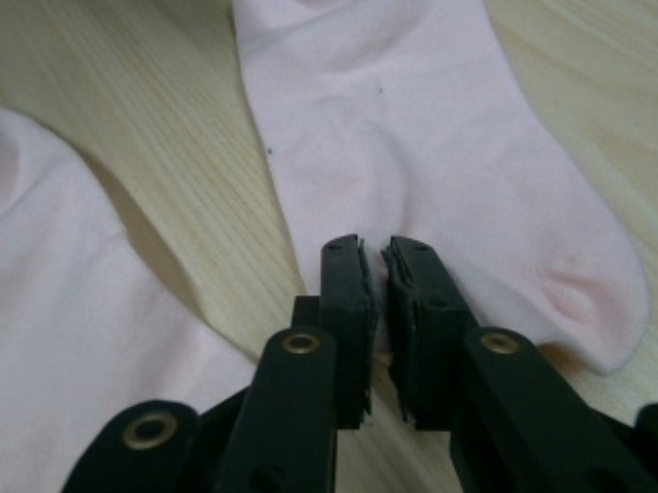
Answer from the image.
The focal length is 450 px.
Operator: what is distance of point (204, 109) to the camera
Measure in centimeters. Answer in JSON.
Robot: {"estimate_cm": 14.6}
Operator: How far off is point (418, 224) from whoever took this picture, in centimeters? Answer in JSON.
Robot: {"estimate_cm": 10.2}
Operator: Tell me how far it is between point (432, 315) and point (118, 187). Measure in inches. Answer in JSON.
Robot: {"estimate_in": 4.3}
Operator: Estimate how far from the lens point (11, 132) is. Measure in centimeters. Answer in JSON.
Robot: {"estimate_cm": 14.1}
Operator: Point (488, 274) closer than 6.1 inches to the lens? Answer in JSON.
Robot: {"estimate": true}
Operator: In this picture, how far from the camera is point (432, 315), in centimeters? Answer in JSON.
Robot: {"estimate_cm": 7.0}
